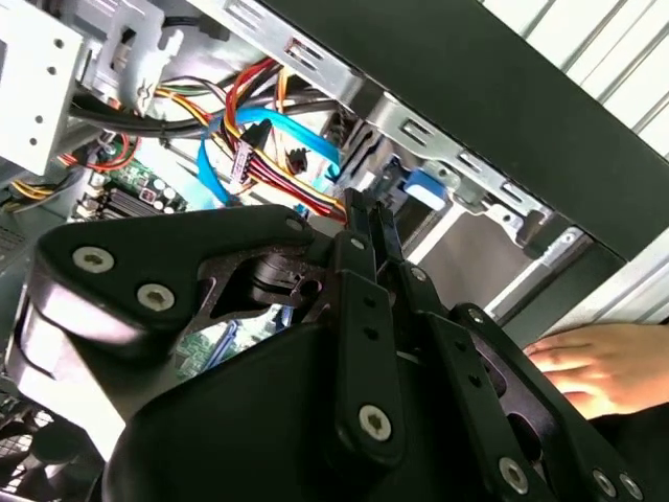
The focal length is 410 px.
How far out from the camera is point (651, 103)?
1.002ft

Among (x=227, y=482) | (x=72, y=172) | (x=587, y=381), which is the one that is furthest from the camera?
(x=587, y=381)

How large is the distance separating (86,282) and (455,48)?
0.125m

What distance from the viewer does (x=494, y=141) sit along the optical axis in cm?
14.7

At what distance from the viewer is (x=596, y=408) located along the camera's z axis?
389 millimetres

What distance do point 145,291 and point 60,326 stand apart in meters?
0.015

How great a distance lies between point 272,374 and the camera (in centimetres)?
7.3

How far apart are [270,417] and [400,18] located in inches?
4.79

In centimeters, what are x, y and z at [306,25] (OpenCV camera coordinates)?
(-0.8, -7.1, 13.0)

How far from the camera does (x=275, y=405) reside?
68mm

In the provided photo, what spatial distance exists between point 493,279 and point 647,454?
497 millimetres

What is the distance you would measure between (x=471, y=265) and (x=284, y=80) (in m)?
0.156

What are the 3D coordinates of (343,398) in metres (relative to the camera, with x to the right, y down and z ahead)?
(0.002, 0.024, 0.065)

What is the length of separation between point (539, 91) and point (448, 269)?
0.160m

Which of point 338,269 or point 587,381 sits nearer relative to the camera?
point 338,269

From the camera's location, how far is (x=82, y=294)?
0.064 meters

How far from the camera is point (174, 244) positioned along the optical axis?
8.4cm

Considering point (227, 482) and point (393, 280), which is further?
point (393, 280)

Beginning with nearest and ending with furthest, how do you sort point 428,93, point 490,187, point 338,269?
point 338,269 → point 428,93 → point 490,187

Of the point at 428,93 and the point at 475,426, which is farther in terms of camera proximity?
the point at 428,93

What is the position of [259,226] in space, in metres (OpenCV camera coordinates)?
(-0.019, -0.006, 0.105)

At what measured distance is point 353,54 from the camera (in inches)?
5.28

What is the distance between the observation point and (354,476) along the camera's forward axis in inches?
2.38
